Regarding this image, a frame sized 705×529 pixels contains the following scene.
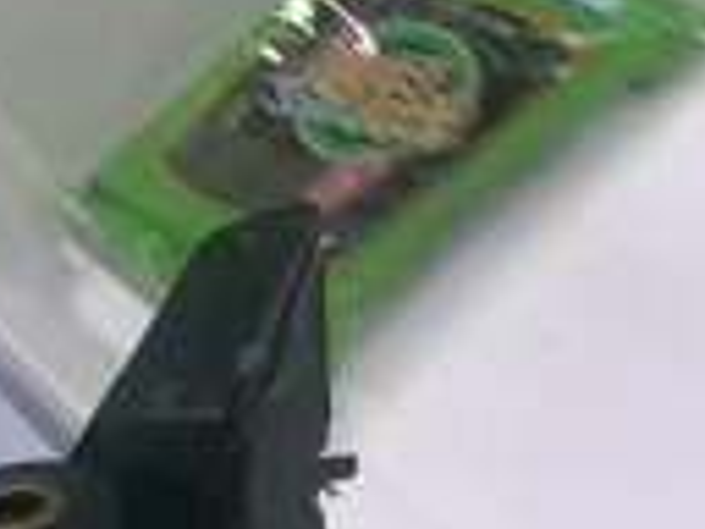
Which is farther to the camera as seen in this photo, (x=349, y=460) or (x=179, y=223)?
(x=179, y=223)

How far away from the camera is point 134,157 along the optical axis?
33.4 centimetres

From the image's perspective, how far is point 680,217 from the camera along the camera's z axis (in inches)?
11.20

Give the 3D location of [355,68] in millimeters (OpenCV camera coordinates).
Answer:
(1, -54, 328)

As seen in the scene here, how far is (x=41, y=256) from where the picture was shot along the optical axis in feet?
1.08

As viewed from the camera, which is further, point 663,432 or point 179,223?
point 179,223

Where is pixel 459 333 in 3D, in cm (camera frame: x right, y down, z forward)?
(2.6, 1.6, 28.4)

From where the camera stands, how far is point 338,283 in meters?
0.29

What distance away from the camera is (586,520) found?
0.24 metres

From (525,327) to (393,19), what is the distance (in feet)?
0.35

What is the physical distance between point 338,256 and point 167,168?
6.2 cm

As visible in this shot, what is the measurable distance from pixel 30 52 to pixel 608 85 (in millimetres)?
154

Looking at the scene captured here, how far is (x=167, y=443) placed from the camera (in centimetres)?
7.2

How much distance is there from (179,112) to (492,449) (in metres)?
0.14

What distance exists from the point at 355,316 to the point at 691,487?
93 millimetres

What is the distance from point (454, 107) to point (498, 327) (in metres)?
0.06

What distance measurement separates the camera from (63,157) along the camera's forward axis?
34.4cm

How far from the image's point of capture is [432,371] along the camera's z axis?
27.9 centimetres

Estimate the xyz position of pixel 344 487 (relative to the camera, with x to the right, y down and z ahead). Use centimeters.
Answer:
(-0.1, 4.9, 26.7)

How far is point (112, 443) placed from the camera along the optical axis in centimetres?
7.3
